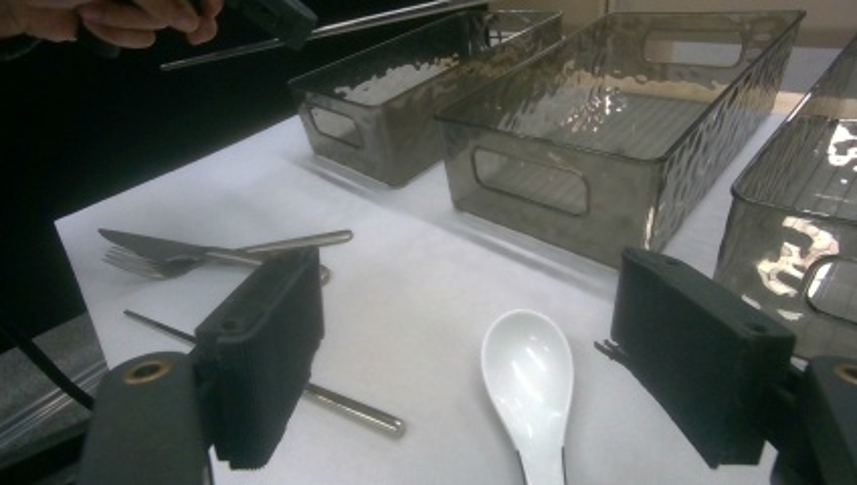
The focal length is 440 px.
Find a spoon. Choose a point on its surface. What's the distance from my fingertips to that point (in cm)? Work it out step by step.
Where the fingertips would meet: at (462, 268), depth ≈ 11.2 cm
Spoon: at (526, 380), depth ≈ 21.1 cm
Forward = object depth - fingertip depth = 21.1 - 11.2 = 9.9 cm
Right of the fingertips ≈ 3.9 cm
Down from the fingertips ≈ 6.0 cm
Total distance = √(forward² + right² + down²) = √(9.9² + 3.9² + 6.0²) = 12.2 cm
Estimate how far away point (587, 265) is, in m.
0.27
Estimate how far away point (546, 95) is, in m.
0.39
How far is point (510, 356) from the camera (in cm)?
21.8
